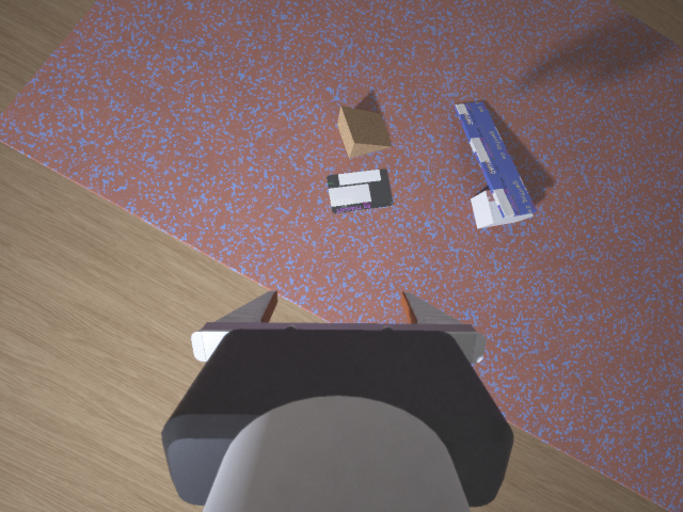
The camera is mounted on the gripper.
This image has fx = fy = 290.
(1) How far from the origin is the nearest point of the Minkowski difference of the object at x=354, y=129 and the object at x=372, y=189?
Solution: 2.1 cm.
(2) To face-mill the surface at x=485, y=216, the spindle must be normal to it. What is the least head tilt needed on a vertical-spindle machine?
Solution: 90 degrees.
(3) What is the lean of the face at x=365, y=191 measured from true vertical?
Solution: 90 degrees.
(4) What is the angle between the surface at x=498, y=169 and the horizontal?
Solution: 14 degrees.
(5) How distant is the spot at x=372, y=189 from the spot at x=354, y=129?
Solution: 8.0 cm.
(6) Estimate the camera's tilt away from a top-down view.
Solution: 9 degrees.
